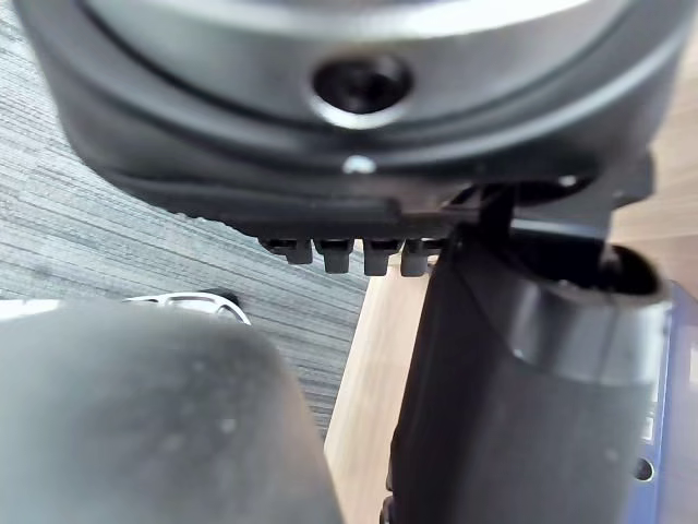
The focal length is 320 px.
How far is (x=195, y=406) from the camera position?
0.062 meters

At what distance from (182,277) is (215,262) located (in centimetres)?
5.5

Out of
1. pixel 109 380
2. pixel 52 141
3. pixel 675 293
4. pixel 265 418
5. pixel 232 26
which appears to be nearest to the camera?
pixel 232 26

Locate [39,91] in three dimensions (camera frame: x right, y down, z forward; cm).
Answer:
(-42.4, -25.2, 41.7)

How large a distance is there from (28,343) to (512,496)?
0.303 ft

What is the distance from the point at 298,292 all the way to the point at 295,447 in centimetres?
56.0

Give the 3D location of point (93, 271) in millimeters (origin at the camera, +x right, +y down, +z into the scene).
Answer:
(-390, -18, 473)

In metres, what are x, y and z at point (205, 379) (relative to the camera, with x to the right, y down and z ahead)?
(-0.035, 0.021, 0.073)

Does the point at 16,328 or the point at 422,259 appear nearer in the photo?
the point at 16,328

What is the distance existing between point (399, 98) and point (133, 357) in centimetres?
6.9

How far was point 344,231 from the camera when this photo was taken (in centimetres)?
8.5

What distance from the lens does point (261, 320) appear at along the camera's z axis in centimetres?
59.9

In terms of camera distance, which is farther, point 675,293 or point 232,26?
point 675,293

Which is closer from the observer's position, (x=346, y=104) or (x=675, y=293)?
(x=346, y=104)

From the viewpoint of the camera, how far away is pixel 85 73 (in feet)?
0.132

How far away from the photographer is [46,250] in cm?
45.0

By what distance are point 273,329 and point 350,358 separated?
17.8cm

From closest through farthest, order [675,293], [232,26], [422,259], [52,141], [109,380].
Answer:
[232,26] < [109,380] < [422,259] < [675,293] < [52,141]

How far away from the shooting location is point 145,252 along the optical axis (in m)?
0.499

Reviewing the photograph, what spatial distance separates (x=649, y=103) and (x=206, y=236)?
0.586 metres

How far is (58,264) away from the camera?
1.501 feet

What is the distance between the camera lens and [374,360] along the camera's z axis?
66.2cm

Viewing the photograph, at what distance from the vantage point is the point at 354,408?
0.642 metres
